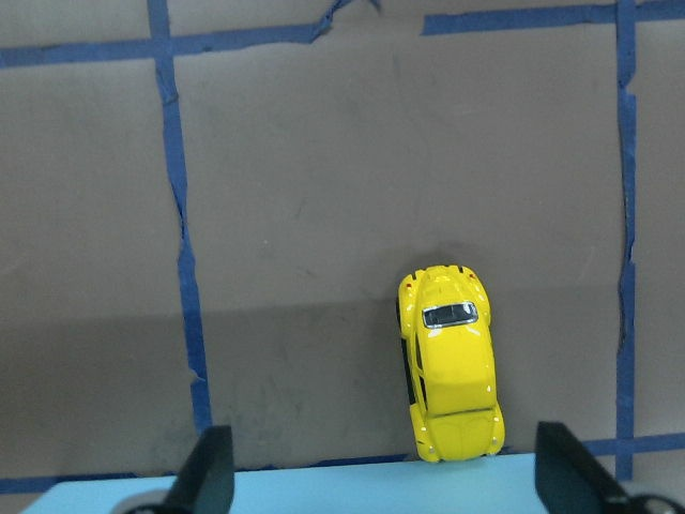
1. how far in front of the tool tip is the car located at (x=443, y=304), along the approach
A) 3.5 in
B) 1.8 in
A
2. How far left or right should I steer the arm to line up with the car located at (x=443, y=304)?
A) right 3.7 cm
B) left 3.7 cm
A
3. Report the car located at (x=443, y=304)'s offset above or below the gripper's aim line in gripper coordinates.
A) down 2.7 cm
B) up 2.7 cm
B
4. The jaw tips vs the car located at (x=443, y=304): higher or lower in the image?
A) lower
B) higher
A
